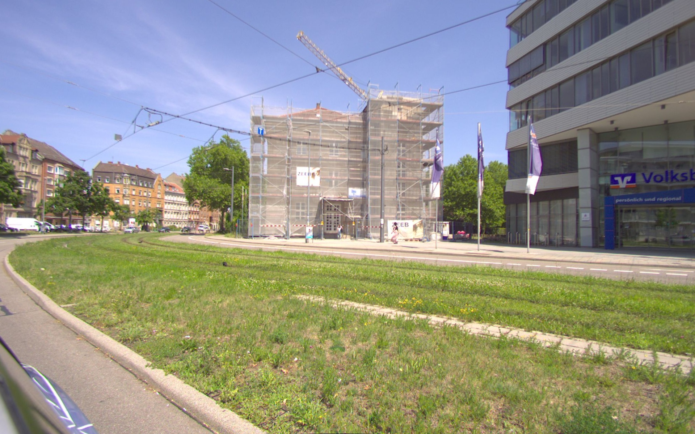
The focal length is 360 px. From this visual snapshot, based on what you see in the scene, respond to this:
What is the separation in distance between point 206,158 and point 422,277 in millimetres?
64183

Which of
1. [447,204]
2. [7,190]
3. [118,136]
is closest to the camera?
[118,136]

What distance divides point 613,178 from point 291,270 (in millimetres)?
25820

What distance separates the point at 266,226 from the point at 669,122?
3283 cm

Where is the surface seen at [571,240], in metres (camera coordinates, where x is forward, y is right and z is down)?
(28.94, 18.38, 1.91)

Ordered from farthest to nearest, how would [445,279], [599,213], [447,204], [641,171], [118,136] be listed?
1. [447,204]
2. [599,213]
3. [641,171]
4. [118,136]
5. [445,279]

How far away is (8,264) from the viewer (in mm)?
12831

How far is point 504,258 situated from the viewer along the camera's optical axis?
16712mm

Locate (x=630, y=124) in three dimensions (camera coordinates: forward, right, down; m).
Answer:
(24.27, 19.38, -5.99)

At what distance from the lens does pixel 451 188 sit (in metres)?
63.1

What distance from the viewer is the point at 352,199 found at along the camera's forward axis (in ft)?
116

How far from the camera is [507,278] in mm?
9886

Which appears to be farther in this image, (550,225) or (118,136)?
(550,225)

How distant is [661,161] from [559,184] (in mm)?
6230

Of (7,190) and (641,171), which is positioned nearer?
(641,171)

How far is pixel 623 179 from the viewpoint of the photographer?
83.2 feet

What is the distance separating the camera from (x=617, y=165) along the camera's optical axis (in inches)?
1009

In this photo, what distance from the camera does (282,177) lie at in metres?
37.4

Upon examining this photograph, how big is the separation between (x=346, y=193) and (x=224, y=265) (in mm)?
26540

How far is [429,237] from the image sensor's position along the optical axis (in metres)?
37.5

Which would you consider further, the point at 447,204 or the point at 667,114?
the point at 447,204

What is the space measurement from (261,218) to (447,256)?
2348cm

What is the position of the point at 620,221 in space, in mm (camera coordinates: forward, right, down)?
(25496, 19671, 403)
